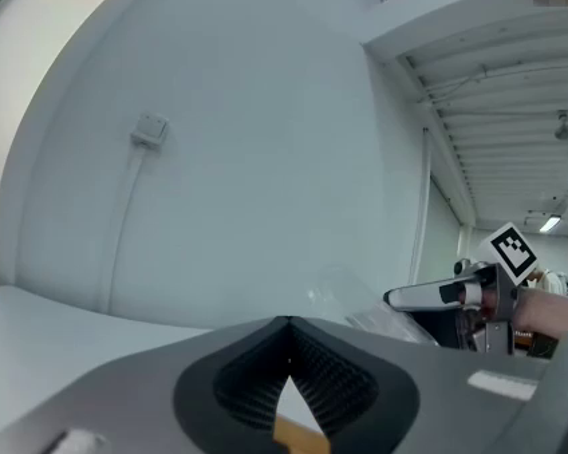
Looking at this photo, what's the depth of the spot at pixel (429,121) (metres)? approximately 1.628 m
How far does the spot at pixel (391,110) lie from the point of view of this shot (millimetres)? approximately 1275 mm
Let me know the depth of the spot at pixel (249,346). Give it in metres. approximately 0.073 m
